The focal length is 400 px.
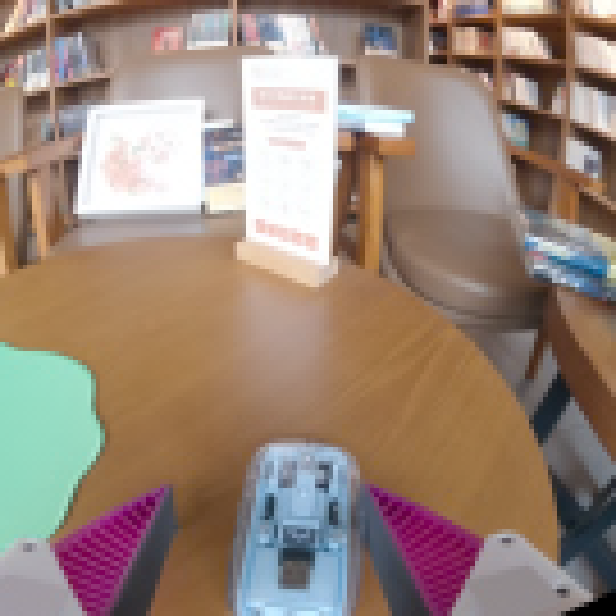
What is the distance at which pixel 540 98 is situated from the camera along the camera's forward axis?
7.041 ft

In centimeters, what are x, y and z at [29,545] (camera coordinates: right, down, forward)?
(-8.0, 6.8, 7.9)

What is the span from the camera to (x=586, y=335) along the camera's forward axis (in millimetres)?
363

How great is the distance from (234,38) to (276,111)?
155.0 centimetres

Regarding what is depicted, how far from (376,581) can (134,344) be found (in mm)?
248

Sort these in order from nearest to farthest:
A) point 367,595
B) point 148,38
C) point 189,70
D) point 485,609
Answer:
point 485,609 < point 367,595 < point 189,70 < point 148,38

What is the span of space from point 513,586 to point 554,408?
696 millimetres

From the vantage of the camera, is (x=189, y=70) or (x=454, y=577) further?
(x=189, y=70)

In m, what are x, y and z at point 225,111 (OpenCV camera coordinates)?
(-0.192, -0.493, 0.896)

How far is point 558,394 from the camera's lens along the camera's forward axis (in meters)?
0.608

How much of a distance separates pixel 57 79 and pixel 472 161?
1836 mm

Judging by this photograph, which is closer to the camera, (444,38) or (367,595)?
(367,595)

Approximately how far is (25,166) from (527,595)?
85.9 centimetres

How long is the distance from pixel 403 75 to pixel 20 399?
108.9 centimetres

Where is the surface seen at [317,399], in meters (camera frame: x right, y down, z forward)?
(0.007, 0.061, 0.267)

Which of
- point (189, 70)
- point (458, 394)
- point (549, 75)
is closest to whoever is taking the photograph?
point (458, 394)

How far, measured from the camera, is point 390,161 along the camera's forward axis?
37.41 inches

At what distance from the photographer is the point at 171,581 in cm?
15.1

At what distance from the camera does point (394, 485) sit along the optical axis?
21.1 cm

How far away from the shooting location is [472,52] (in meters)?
2.603

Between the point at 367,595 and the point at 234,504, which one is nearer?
the point at 367,595

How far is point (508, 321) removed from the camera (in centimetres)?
67.4

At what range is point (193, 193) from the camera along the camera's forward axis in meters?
0.851
